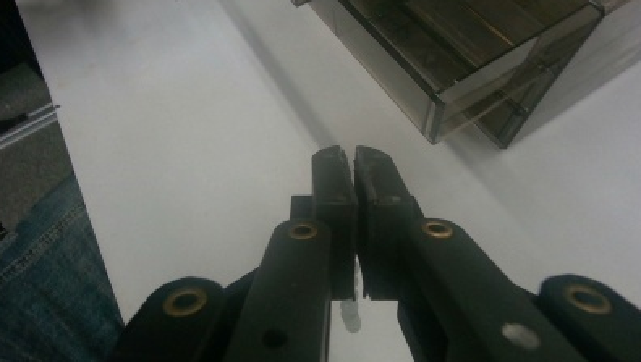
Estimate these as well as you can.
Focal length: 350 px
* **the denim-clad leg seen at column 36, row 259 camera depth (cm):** 31.2
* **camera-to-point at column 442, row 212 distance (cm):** 20.5
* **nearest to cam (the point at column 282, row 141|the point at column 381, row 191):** point at column 381, row 191
